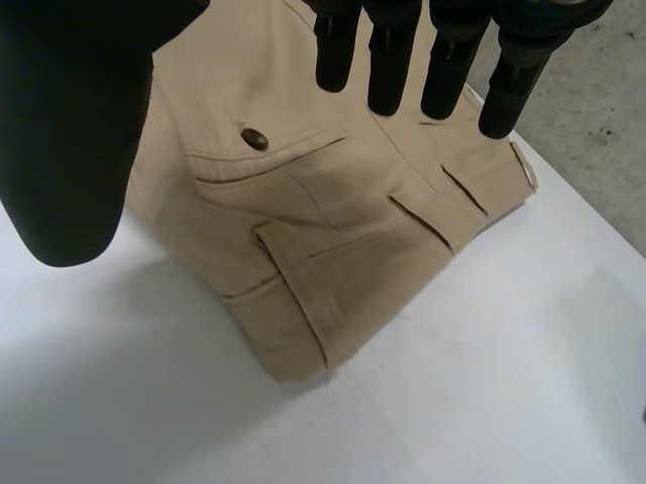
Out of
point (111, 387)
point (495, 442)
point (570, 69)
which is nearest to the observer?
point (111, 387)

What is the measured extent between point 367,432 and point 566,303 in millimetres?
203

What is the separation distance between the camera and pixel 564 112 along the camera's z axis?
0.51m

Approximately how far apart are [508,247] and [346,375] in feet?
0.61

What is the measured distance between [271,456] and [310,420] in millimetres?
21

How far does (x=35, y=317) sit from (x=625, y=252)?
53.1cm

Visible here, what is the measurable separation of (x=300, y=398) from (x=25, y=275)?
0.370ft

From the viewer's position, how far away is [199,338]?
0.517ft

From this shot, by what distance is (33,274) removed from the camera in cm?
14.4

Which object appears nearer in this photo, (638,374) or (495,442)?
(495,442)

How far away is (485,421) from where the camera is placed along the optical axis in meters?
0.19

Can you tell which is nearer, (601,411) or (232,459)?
(232,459)

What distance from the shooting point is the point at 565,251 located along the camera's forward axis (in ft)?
1.13

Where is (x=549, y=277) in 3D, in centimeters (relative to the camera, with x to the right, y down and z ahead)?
(17.4, 3.0, 29.8)

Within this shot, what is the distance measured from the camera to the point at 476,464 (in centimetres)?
18.0

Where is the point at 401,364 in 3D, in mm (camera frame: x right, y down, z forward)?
(39, 60, 190)

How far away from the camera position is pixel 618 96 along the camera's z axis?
0.47 meters

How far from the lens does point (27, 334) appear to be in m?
0.13

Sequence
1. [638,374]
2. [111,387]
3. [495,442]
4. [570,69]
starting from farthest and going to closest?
[570,69] > [638,374] > [495,442] > [111,387]

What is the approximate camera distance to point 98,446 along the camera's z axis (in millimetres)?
125

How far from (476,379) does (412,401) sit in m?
0.04

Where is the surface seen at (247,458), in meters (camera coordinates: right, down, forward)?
(-0.026, 0.078, 0.141)

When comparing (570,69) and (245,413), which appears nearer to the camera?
(245,413)
